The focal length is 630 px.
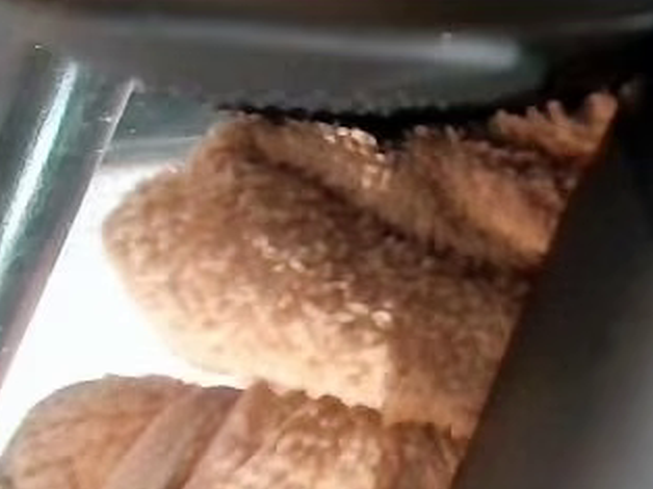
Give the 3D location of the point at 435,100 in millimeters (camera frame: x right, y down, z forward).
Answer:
(12, -16, 70)

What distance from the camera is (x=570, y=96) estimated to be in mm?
67

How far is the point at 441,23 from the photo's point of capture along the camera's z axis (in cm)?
5.8

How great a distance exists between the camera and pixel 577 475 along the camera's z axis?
5.8cm

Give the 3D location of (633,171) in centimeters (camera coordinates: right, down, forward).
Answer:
(2.9, -0.7, 5.7)

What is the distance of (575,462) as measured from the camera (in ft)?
0.192

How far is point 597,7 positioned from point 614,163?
14 millimetres

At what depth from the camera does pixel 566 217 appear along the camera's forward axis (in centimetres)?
6.5

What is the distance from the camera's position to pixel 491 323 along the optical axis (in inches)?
2.91

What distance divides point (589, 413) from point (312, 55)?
1.75 inches

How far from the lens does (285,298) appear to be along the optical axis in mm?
78

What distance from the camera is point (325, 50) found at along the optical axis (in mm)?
63

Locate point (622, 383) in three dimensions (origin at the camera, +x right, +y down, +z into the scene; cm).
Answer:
(2.8, 1.3, 5.6)

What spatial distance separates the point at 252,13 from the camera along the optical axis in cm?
6.1
